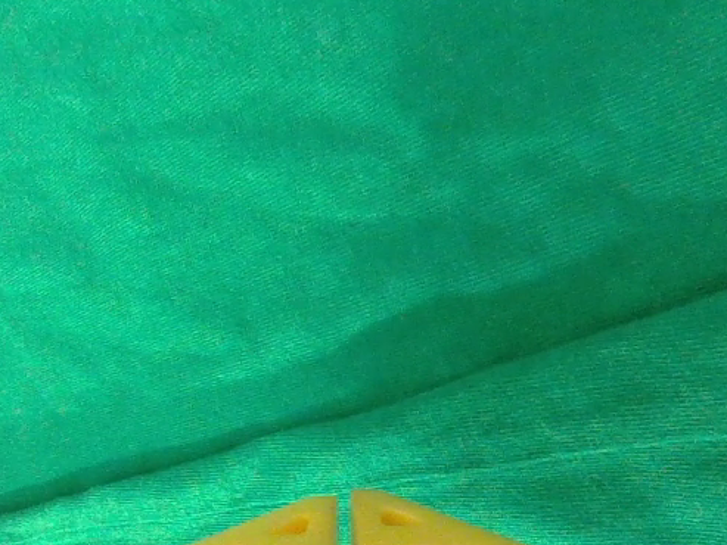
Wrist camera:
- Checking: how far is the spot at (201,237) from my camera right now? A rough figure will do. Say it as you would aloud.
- twelve centimetres
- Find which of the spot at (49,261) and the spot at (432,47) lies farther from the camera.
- the spot at (49,261)
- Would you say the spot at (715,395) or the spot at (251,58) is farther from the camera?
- the spot at (251,58)
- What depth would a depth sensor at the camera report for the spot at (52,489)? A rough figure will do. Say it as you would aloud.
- fifteen centimetres
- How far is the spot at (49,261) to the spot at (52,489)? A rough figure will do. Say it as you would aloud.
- six centimetres
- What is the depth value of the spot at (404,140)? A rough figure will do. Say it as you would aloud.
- ten centimetres
